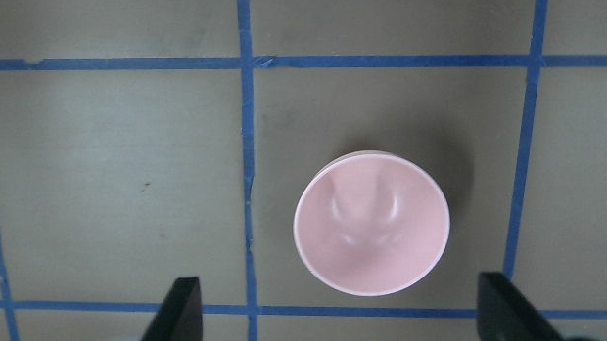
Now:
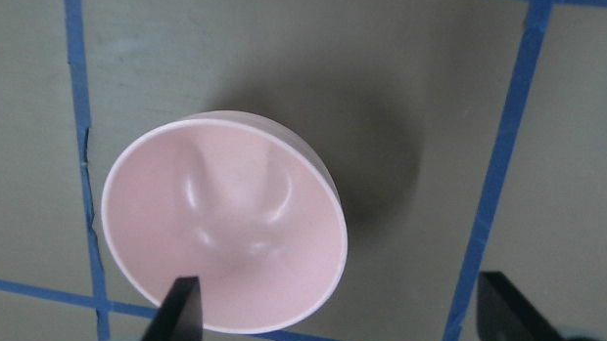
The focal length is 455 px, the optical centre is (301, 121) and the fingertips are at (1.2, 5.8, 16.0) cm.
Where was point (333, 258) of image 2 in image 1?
[439, 233]
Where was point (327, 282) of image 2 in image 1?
[437, 250]
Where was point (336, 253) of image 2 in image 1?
[442, 228]
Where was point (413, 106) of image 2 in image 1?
[466, 137]
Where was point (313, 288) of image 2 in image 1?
[426, 256]
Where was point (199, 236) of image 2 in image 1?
[342, 238]
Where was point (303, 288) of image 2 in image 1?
[419, 259]
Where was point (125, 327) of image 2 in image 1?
[269, 325]
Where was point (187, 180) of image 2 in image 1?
[333, 202]
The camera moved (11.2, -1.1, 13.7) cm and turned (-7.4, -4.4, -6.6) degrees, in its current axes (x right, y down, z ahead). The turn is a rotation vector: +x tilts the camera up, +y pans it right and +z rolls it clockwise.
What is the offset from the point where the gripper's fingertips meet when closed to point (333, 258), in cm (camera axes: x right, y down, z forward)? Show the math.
In image 1: (439, 233)
Lens distortion: small
With the camera's turn undone = (439, 233) rotated by (7.4, 4.4, 6.6) degrees = (463, 191)
Disparity in x = 463 - 333 = 130 px
Pixels from centre = 463 - 301 = 162 px
Depth = (focal length * move right - pixels from centre * move ahead) / disparity = (455 * 11.2 - 162 * 13.7) / 130 = (5096 - 2219.4) / 130 = 2876.6 / 130 = 22.1 cm
Right of the camera = (x - centre x) * depth / focal length = (333 - 301) * 22.1 / 455 = 1.6 cm
Down from the camera = (y - centre y) * depth / focal length = (258 - 121) * 22.1 / 455 = 6.7 cm
From the fingertips = (right, down, depth) - fingertips = (1.6, 6.7, 22.1) - (1.2, 5.8, 16.0) = (0.4, 0.9, 6.1) cm
Would the fingertips close on that exact spot? no
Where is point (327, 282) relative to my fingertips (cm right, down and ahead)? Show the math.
In image 1: (437, 250)
Lens distortion: small
With the camera's turn undone = (437, 250) rotated by (7.4, 4.4, 6.6) degrees = (459, 207)
Disparity in x = 459 - 327 = 132 px
Pixels from centre = 459 - 301 = 158 px
Depth = (focal length * move right - pixels from centre * move ahead) / disparity = (455 * 11.2 - 158 * 13.7) / 132 = (5096 - 2164.6) / 132 = 2931.4 / 132 = 22.2 cm
Right of the camera = (x - centre x) * depth / focal length = (327 - 301) * 22.2 / 455 = 1.3 cm
Down from the camera = (y - centre y) * depth / focal length = (282 - 121) * 22.2 / 455 = 7.9 cm
From the fingertips = (right, down, depth) - fingertips = (1.3, 7.9, 22.2) - (1.2, 5.8, 16.0) = (0.1, 2.1, 6.2) cm
Would the fingertips close on that exact spot? no
